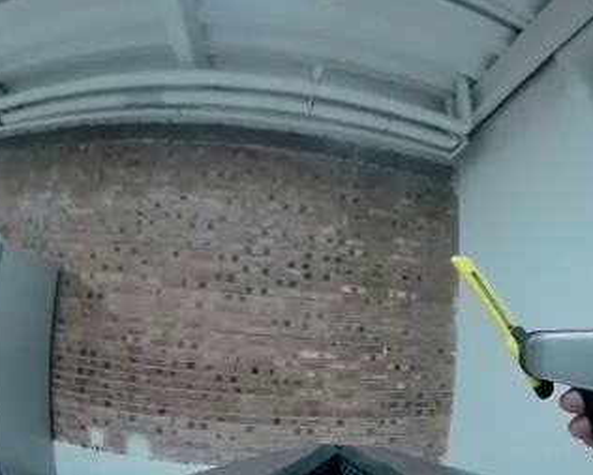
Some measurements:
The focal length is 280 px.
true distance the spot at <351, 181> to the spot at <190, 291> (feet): 3.9
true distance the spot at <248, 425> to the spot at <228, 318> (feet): 2.0
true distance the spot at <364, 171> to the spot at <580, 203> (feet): 4.1
